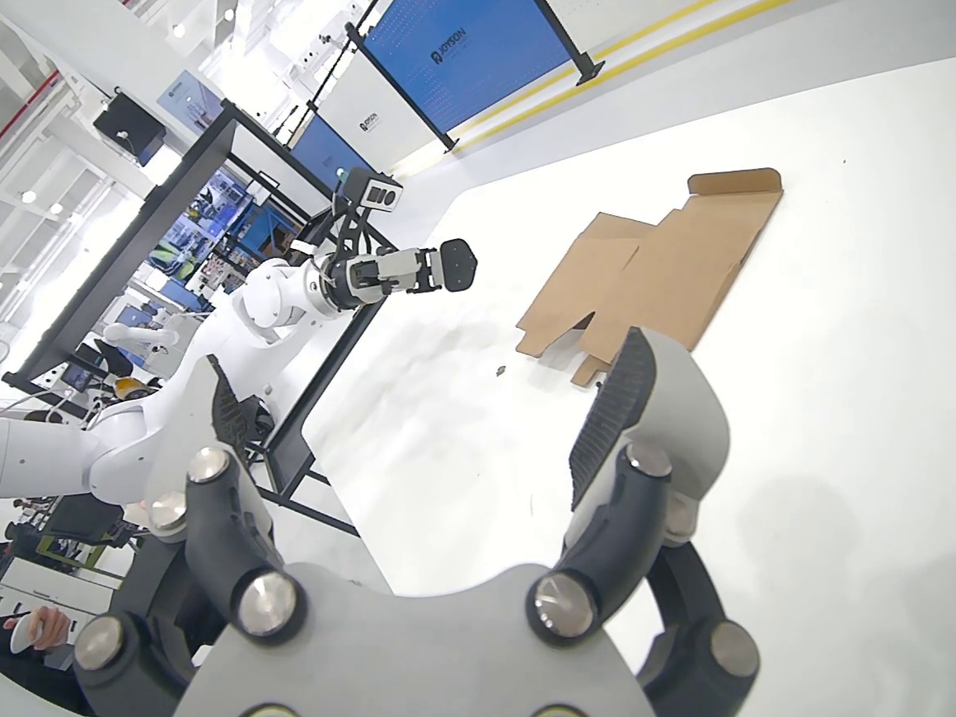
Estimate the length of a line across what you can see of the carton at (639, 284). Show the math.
Actual size ≈ 22.8 cm
Edge pixels: (573, 382), (716, 172)
Size in the image = √((716 - 573)² + (382 - 172)²) = 254 px
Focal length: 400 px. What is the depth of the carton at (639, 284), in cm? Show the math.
Depth = focal length · actual size / size in the image = 400 · 22.8 / 254 = 35.9 cm
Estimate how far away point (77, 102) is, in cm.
401.4
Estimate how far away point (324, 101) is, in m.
2.975
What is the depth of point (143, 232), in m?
0.853
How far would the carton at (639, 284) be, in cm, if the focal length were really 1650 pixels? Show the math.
Depth = focal length · actual size / size in the image = 1650 · 22.8 / 254 = 148.1 cm
